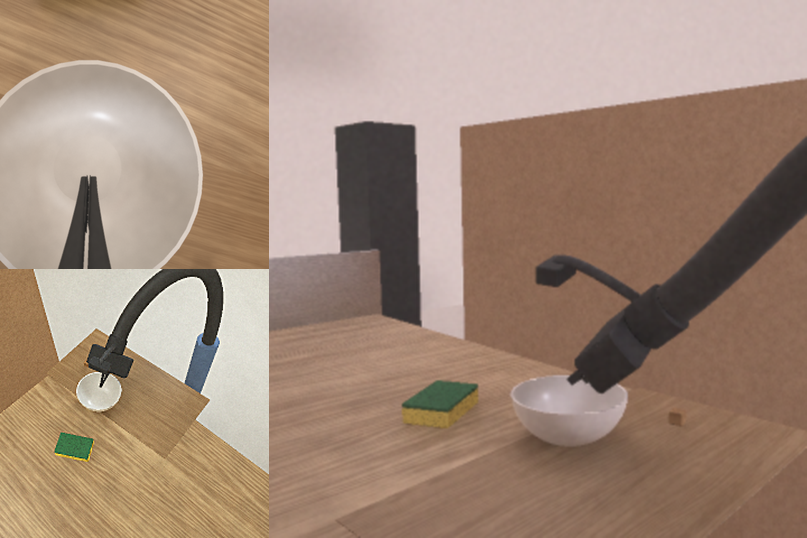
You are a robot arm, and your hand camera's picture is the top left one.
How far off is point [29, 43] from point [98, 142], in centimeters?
roughly 11.2cm
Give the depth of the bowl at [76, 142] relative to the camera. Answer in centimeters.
The camera is 19.8cm from the bowl at [76, 142].
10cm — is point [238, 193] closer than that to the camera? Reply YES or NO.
NO
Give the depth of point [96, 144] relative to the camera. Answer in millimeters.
Estimated at 203mm.
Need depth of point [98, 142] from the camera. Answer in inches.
It's roughly 8.0in from the lens.
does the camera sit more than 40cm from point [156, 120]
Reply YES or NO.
NO
